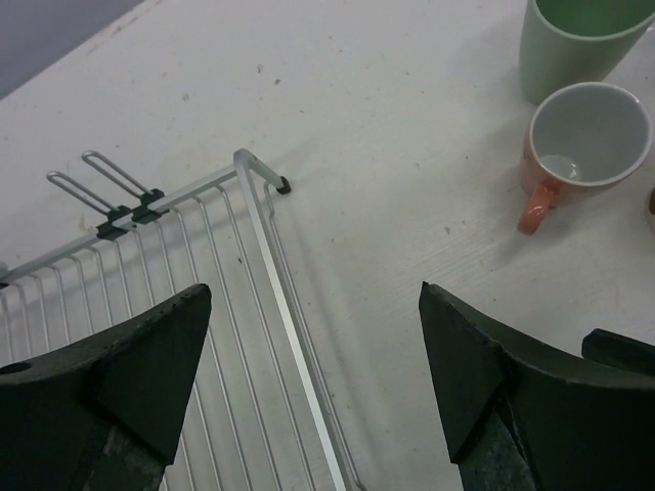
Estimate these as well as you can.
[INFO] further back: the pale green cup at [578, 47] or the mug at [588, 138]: the mug
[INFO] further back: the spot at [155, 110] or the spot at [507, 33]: the spot at [155, 110]
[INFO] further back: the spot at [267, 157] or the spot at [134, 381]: the spot at [267, 157]
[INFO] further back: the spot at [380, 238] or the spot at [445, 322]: the spot at [380, 238]
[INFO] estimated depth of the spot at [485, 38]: 36 cm
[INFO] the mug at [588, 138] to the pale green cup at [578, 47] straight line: 7 cm
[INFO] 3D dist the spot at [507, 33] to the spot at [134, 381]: 40 cm
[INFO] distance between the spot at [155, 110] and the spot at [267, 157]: 16 cm
